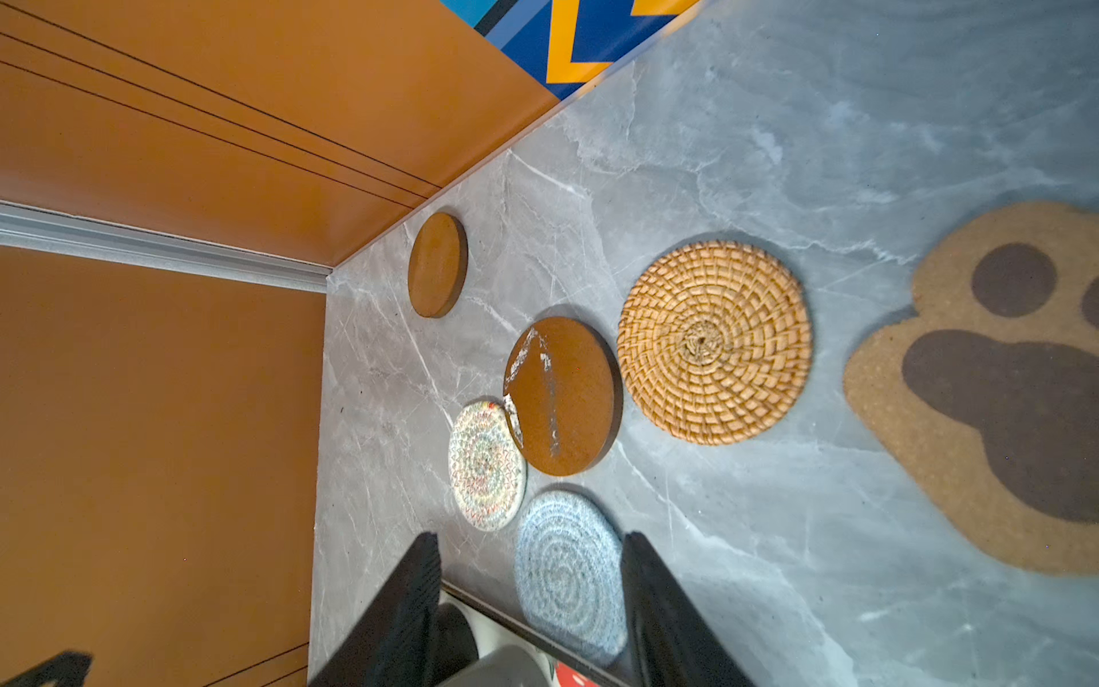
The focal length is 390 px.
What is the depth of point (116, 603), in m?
0.536
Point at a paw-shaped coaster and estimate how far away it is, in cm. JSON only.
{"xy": [971, 385], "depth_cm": 14.5}
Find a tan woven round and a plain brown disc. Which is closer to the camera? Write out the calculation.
Tan woven round: at (715, 332), depth ≈ 21.3 cm
Plain brown disc: at (441, 251), depth ≈ 41.6 cm
Depths: 21.3 < 41.6
Closer: tan woven round
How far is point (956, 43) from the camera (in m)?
0.160
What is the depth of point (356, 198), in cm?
51.3
